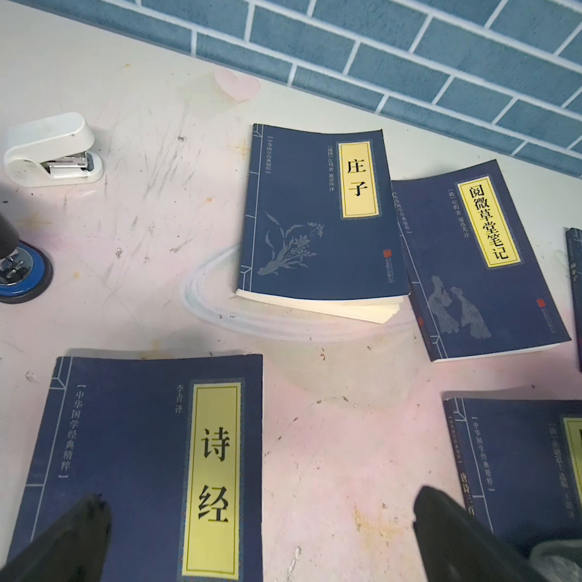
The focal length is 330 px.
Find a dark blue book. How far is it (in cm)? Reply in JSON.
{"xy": [151, 435], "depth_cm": 18.8}
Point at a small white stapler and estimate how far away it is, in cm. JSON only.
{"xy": [47, 156], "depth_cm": 23.8}
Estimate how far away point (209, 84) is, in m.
0.346
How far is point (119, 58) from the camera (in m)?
0.332
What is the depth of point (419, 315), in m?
0.285
